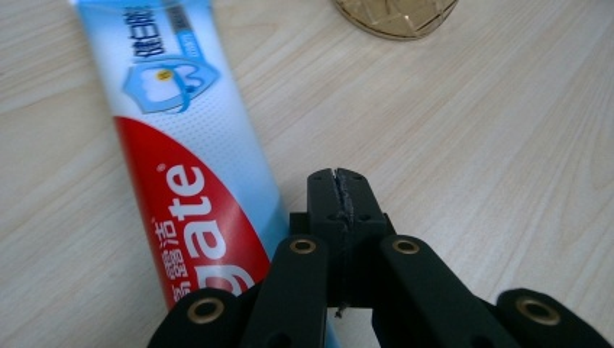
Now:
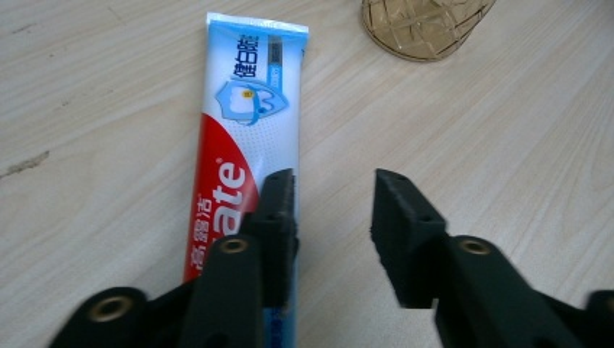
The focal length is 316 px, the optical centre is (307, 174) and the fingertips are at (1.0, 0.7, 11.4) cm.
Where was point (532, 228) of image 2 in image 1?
[527, 235]
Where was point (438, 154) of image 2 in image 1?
[418, 148]
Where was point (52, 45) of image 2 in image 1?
out of view
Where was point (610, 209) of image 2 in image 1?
[611, 211]
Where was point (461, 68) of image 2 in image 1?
[444, 48]
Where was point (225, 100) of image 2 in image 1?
[137, 91]
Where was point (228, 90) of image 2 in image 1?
[136, 78]
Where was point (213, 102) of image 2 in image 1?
[123, 98]
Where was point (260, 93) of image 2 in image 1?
[179, 70]
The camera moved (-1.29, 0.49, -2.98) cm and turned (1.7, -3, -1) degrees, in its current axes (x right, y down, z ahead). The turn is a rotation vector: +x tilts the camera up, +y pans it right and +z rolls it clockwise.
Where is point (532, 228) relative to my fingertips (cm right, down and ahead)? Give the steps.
In image 1: (527, 235)
Lens distortion: small
With the camera's turn undone = (527, 235) rotated by (-1.7, 3, 1) degrees = (553, 252)
Shift in y = 252 - 228 = 24 px
Pixels from centre = 252 - 174 = 78 px
Depth = (focal length * move down - pixels from centre * move ahead) / shift = (316 * 0.49 - 78 * (-2.98)) / 24 = (154.84 - (-232.44)) / 24 = 387.28 / 24 = 16.1 cm
Right of the camera = (x - centre x) * depth / focal length = (532 - 307) * 16.1 / 316 = 11.5 cm
Down from the camera = (y - centre y) * depth / focal length = (228 - 174) * 16.1 / 316 = 2.8 cm
From the fingertips = (right, down, depth) - fingertips = (11.5, 2.8, 16.1) - (1.0, 0.7, 11.4) = (10.5, 2.1, 4.7) cm
Between the fingers? no
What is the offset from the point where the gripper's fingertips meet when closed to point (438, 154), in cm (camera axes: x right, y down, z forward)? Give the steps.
In image 1: (418, 148)
Lens distortion: small
With the camera's turn undone = (418, 148) rotated by (-1.7, 3, 1) degrees = (437, 159)
Shift in y = 159 - 154 = 5 px, too small to triangulate
Estimated depth ≈ 17.1 cm
Right of the camera = (x - centre x) * depth / focal length = (438 - 307) * 17.1 / 316 = 7.1 cm
Down from the camera = (y - centre y) * depth / focal length = (154 - 174) * 17.1 / 316 = -1.1 cm
From the fingertips = (right, down, depth) - fingertips = (7.1, -1.1, 17.1) - (1.0, 0.7, 11.4) = (6.1, -1.8, 5.7) cm
Between the fingers? no
